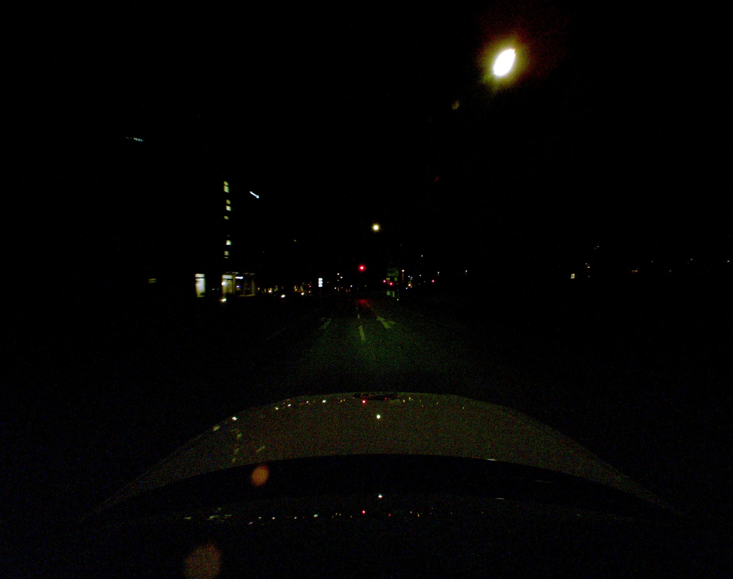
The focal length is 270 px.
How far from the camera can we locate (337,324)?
38.0 ft

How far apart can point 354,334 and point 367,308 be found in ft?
38.0

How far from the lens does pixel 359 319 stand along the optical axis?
43.8 ft

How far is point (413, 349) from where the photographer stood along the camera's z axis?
6867 mm

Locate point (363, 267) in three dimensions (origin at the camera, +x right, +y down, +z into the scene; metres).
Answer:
(-1.68, -4.27, 57.97)

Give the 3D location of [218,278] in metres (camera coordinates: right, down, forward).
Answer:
(-24.06, -1.41, 43.16)

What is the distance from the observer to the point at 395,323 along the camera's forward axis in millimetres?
11786

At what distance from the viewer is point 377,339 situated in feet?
26.4

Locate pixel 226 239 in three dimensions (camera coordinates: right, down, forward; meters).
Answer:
(-8.99, -3.00, 17.05)

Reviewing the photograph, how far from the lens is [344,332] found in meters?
9.46

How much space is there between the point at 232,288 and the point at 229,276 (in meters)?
2.19

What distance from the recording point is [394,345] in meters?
7.21

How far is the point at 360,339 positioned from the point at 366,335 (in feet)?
2.73

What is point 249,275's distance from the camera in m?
52.2

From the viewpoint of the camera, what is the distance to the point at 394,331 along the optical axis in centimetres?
960
